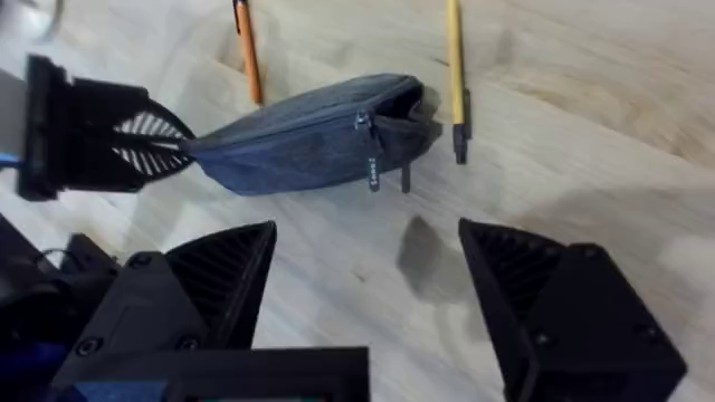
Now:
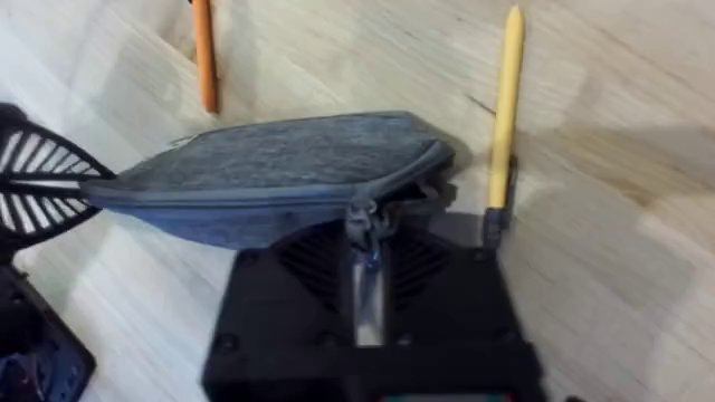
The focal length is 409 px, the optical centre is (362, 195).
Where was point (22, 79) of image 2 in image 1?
hidden
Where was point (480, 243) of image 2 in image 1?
[453, 150]
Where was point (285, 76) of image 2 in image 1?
[308, 69]
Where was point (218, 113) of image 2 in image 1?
[262, 103]
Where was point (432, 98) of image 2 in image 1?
[408, 64]
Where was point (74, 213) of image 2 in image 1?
[175, 165]
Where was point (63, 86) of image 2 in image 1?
hidden
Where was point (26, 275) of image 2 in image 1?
[115, 258]
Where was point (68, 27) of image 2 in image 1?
[150, 67]
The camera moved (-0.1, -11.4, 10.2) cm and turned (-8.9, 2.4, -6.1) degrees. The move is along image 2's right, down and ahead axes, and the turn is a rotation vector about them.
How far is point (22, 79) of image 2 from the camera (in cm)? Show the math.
In image 1: hidden, so can't triangulate
Estimated depth ≈ 39.0 cm
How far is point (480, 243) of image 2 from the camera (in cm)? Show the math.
In image 1: (453, 150)
Lens distortion: small
Corrected for the turn = (453, 150) rotated by (8.9, -2.4, 6.1) degrees = (445, 94)
Parallax in y = 94 − 243 = -149 px
Pixels from centre = 94 − 195 = -101 px
Depth = (focal length × move down − pixels from centre × move ahead) ÷ parallax = (409 × (-11.4) − (-101) × 10.2) ÷ (-149) = (-4662.6 − (-1030.2)) ÷ (-149) = -3632.4 ÷ (-149) = 24.4 cm
